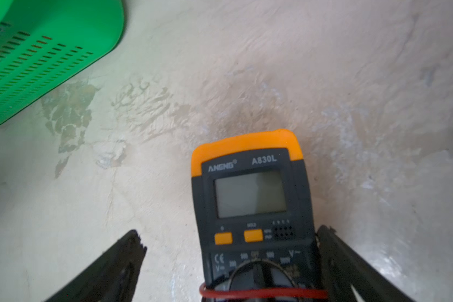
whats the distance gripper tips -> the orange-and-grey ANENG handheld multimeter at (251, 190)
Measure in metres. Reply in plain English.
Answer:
Close to 0.027 m.
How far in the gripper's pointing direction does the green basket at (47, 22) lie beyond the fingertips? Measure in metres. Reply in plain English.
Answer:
Looks like 0.097 m.
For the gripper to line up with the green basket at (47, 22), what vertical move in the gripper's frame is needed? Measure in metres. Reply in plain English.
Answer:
Looks like 0.099 m up.
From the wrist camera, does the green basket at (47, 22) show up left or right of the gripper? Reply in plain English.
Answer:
Easy: left.
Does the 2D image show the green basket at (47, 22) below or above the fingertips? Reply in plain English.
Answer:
The green basket at (47, 22) appears above the fingertips in the 2D image.
